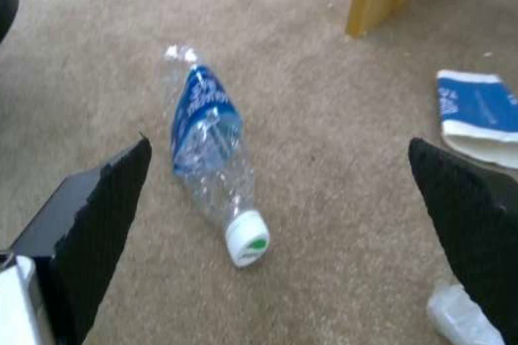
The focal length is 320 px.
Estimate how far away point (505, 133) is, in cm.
34.7
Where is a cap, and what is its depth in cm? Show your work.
Pixel: (246, 232)
Edges: (227, 246), (267, 229)
Apparent size = √((267 − 227)² + (246 − 229)²) = 43 px
Actual size ≈ 3.2 cm
Depth = focal length × actual size ÷ apparent size = 320 × 3.2 ÷ 43 = 23.8 cm
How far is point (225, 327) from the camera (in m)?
0.223
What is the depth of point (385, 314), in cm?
23.7
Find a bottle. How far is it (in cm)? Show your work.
Pixel: (209, 156)
Edges: (172, 164), (245, 147)
Apparent size = √((245 − 172)² + (164 − 147)²) = 75 px
Actual size ≈ 6.6 cm
Depth = focal length × actual size ÷ apparent size = 320 × 6.6 ÷ 75 = 28.2 cm
